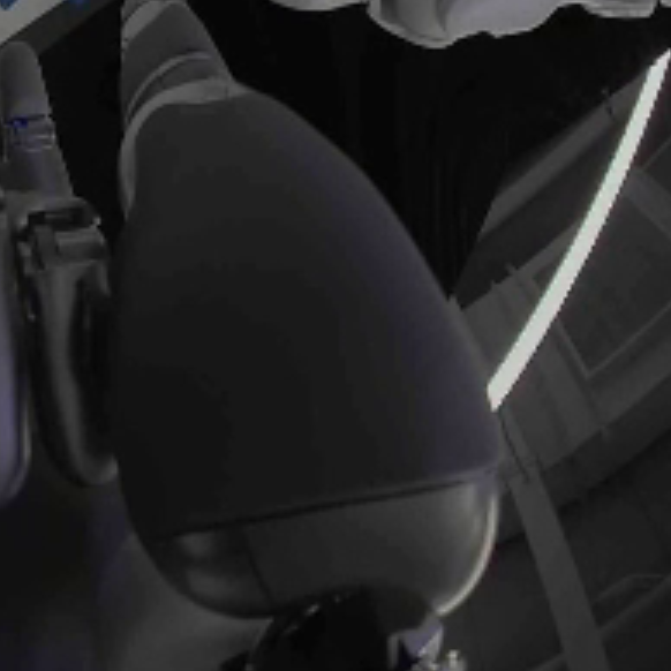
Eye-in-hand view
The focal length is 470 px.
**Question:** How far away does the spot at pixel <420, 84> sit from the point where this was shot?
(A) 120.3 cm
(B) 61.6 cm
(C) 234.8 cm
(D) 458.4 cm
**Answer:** (A)

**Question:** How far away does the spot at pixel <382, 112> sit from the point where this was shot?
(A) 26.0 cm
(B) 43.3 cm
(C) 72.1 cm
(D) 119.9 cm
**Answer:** (D)

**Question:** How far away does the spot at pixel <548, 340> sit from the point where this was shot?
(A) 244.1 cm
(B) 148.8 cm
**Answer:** (A)

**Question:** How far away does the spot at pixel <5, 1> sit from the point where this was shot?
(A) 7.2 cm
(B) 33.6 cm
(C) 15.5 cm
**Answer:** (C)

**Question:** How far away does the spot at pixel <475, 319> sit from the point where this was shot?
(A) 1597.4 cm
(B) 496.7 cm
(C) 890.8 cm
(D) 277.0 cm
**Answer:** (D)

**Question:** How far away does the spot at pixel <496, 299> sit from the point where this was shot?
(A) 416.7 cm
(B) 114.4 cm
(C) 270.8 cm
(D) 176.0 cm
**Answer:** (C)

